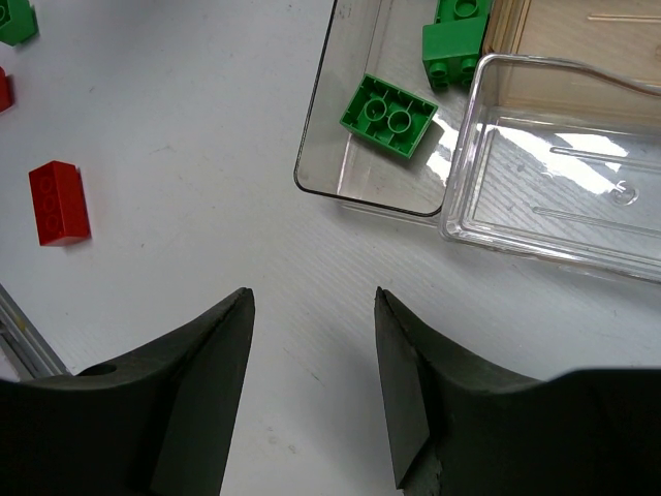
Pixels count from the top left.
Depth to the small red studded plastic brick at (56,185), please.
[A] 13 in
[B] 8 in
[A] 13 in
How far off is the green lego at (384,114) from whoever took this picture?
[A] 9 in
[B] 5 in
[A] 9 in
